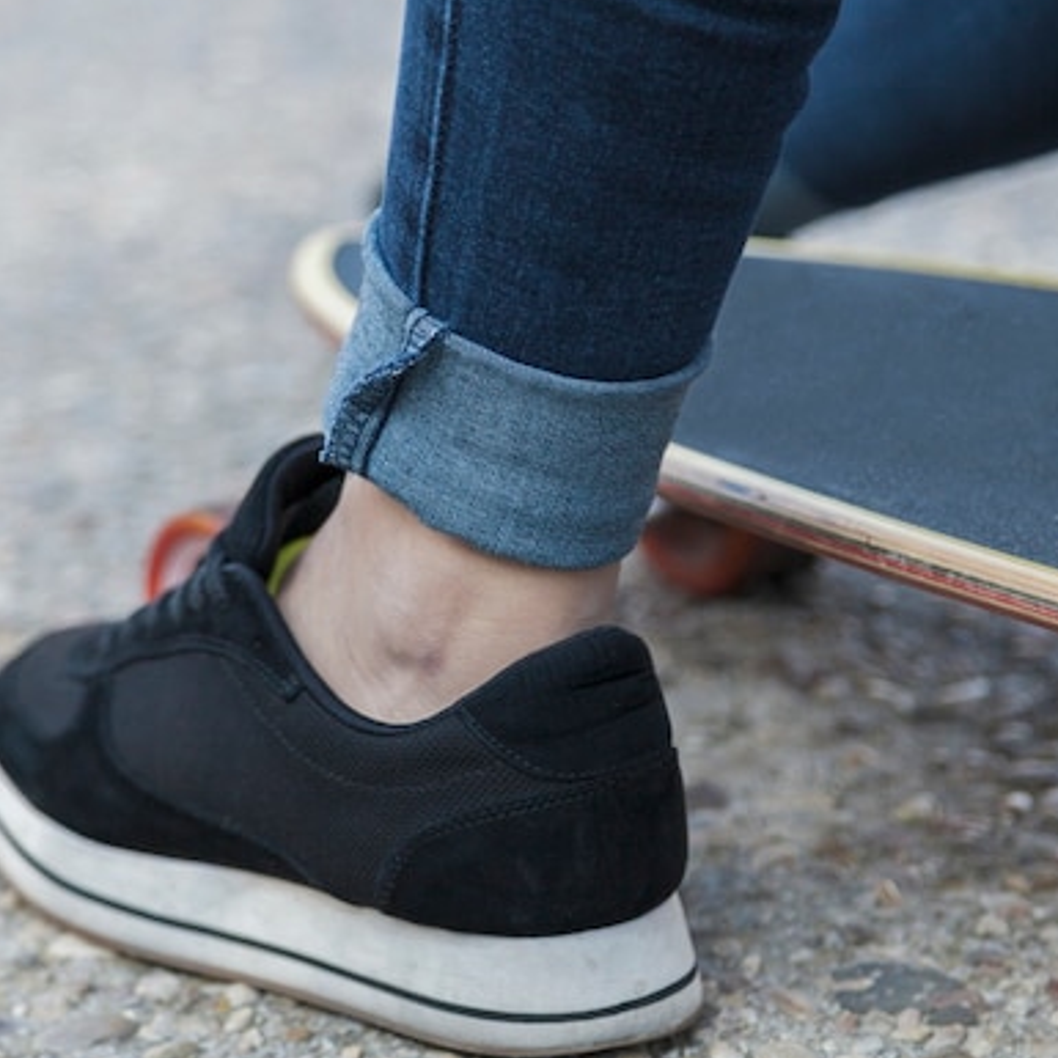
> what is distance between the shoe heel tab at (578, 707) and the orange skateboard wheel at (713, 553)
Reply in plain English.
That's roughly 0.406 meters.
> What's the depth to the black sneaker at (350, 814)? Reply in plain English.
Somewhere near 0.971 meters.
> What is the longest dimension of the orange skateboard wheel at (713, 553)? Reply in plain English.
It's about 0.073 meters long.
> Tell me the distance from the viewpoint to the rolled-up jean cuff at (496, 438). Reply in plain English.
Around 0.905 meters.
